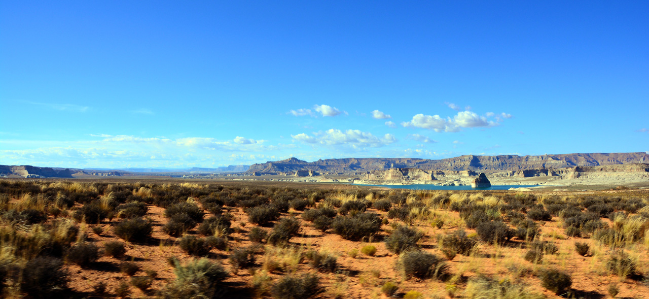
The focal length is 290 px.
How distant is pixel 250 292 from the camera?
16.7 ft

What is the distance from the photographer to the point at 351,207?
13.6m

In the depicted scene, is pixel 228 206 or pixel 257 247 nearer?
pixel 257 247

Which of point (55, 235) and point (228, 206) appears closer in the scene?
point (55, 235)

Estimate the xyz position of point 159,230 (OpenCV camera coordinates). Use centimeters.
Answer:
(-503, 248, 882)

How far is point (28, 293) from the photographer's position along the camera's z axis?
13.9ft

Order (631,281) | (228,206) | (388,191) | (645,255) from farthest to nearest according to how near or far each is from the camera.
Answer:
(388,191) > (228,206) > (645,255) > (631,281)

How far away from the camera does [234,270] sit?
230 inches

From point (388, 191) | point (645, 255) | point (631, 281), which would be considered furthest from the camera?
point (388, 191)

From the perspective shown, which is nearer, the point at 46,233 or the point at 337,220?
the point at 46,233

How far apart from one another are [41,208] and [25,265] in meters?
6.88

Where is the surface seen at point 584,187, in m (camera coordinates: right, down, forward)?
(58.35, 8.52, 64.69)

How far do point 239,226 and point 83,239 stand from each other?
13.4 feet

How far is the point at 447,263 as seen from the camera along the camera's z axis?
6.79 metres

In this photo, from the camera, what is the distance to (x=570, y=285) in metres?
5.31

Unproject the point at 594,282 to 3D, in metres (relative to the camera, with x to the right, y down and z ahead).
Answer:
(5.31, 2.61, 5.68)

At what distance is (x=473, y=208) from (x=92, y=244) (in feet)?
46.7

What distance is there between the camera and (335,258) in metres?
6.48

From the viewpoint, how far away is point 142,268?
19.3 feet

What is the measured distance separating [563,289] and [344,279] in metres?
3.96

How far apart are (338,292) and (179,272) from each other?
2785 mm

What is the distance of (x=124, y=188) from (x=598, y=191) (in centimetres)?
5785

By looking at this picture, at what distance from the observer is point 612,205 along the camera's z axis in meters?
16.3
